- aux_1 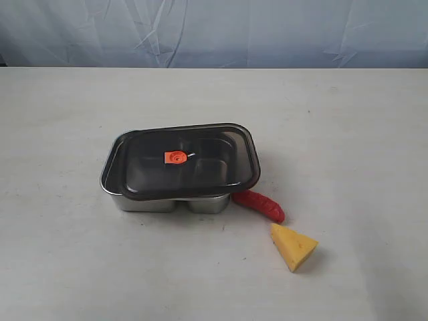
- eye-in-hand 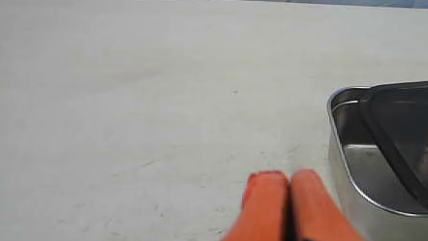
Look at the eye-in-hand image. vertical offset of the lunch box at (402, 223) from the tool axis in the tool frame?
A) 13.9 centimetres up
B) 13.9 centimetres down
B
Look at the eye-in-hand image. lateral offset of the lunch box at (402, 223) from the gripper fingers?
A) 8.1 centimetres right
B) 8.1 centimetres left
A
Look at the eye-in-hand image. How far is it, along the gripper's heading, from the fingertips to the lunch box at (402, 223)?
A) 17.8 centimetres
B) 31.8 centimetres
A
